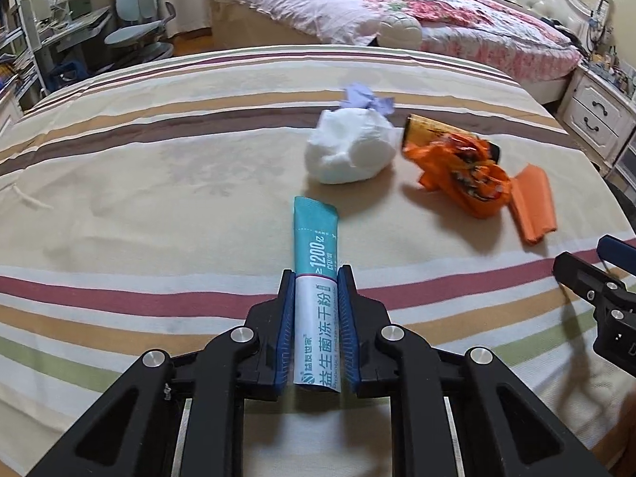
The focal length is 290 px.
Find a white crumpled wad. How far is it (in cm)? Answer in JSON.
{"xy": [350, 149], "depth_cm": 14.0}
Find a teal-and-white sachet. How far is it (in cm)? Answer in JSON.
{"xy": [315, 268], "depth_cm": 11.6}
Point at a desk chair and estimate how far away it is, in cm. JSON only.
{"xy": [141, 16], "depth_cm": 156.8}
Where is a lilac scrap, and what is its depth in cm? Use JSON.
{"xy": [367, 99], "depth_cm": 19.8}
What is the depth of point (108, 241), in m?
0.13
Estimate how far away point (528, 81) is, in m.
0.91
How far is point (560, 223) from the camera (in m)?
0.15
